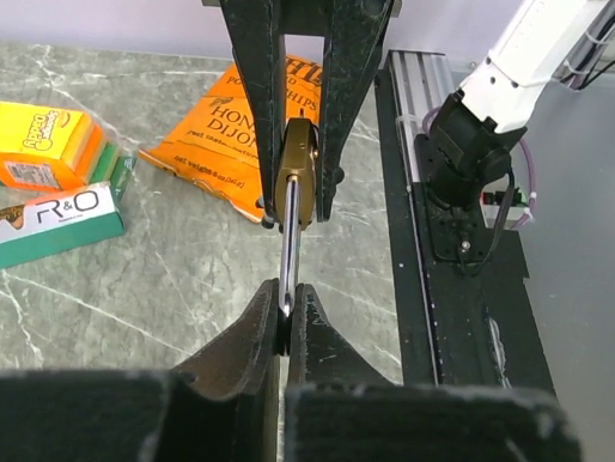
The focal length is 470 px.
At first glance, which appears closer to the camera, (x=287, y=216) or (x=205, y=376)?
(x=205, y=376)

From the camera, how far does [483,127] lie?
0.46 m

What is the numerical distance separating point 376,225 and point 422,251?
0.06 meters

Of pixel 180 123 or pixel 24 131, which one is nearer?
pixel 24 131

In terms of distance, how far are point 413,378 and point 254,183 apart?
27.8 centimetres

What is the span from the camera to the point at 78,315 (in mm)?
468

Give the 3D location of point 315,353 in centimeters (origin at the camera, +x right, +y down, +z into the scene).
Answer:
(0.2, 2.4, 9.0)

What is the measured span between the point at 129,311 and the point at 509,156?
0.42 meters

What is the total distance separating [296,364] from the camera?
0.09m

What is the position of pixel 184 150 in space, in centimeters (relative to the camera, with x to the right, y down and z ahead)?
(-14.7, -9.7, 56.5)

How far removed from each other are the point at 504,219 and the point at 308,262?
0.24 meters

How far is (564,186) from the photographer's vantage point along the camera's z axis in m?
0.62

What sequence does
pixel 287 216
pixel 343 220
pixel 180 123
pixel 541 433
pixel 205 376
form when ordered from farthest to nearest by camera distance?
1. pixel 180 123
2. pixel 343 220
3. pixel 287 216
4. pixel 205 376
5. pixel 541 433

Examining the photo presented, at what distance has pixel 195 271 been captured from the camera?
50.8 cm

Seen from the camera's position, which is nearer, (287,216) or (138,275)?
(287,216)

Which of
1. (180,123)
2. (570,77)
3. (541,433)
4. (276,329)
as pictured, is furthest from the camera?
(570,77)

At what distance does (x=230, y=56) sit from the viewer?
760 millimetres

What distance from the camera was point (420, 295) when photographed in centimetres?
52.3

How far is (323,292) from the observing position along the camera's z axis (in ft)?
1.67

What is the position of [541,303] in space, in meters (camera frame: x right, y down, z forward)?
(0.263, 0.081, 0.521)

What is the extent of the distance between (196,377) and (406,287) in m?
0.47

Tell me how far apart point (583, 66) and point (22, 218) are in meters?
0.81

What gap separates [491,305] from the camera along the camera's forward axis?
0.51 m
